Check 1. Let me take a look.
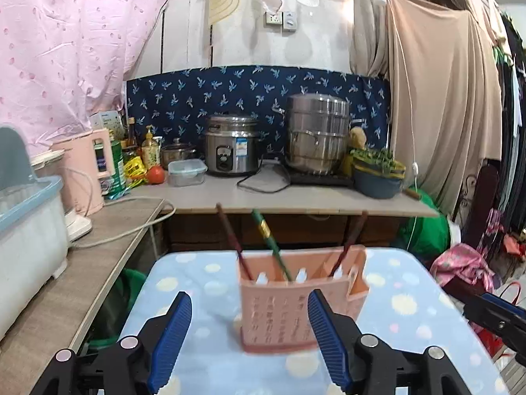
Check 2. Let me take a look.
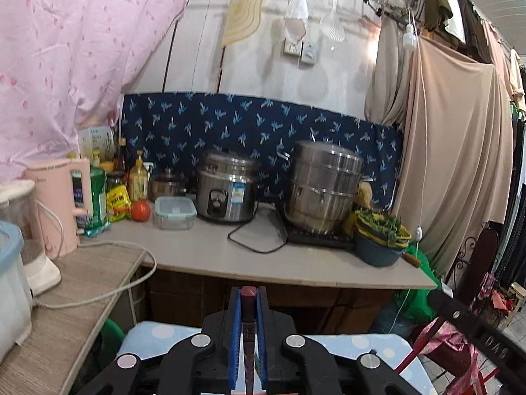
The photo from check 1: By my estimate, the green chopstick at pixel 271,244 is 0.315 m from the camera.
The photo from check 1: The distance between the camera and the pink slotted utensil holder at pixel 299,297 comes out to 0.284 m.
